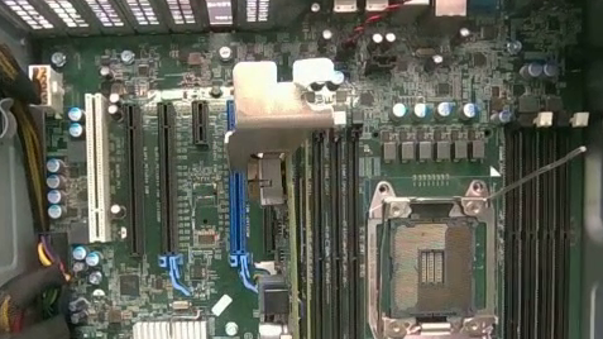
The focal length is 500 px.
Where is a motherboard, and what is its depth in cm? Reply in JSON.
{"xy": [451, 106], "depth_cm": 29.2}
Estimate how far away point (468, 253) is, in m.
0.295
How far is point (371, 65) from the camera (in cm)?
28.7
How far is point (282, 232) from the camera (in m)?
0.290
